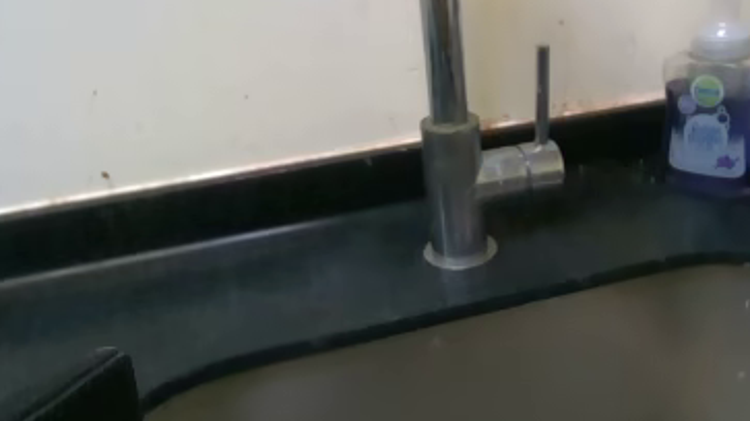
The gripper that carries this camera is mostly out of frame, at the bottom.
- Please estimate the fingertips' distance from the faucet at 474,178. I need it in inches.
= 13.1
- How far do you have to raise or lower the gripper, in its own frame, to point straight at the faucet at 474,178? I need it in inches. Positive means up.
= -5.3
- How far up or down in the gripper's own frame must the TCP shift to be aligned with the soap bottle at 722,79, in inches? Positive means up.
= -3.9
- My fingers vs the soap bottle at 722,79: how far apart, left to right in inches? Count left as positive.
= -7.0
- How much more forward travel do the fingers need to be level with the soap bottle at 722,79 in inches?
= 15.5
